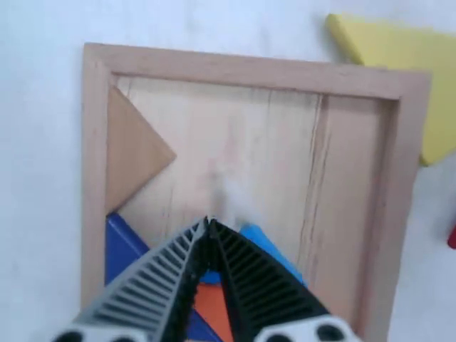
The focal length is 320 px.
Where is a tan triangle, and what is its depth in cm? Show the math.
Position in the image: (138, 152)
Endpoints: (106, 150), (173, 151)
Span in pixels = √((173 - 106)² + (151 - 150)²) = 67 px
Actual span ≈ 2.8 cm
Distance = focal length × actual span / span in pixels = 320 × 2.8 / 67 = 13.4 cm
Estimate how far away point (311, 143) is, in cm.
13.2
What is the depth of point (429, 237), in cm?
13.6
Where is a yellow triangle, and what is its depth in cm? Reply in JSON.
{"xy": [380, 44], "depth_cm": 12.5}
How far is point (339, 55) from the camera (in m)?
0.130
